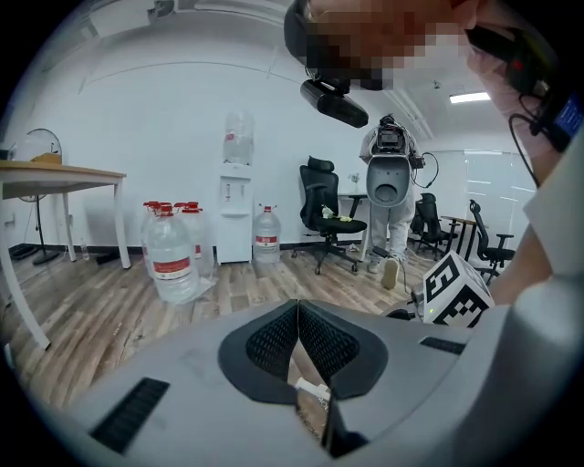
Question: Which is closest to the camera between the surface at (x=358, y=243) and the surface at (x=240, y=291)? Answer in a sentence.
Answer: The surface at (x=240, y=291) is nearer.

Question: How far does the surface at (x=187, y=176) lie from the point of view of this shot? Tell me briefly.
Answer: Roughly 38.5 in.

Question: What's the range from the camera to the surface at (x=192, y=281)? Answer in a sentence.
Answer: The depth is 25.3 in.

Question: What's the range from the camera to the surface at (x=311, y=312)? Answer in a sentence.
Answer: It's roughly 3.5 in from the lens.

Question: How far is the surface at (x=262, y=204) from me, looking through this camera? Answer in a sentence.
Answer: Its depth is about 52.8 in.

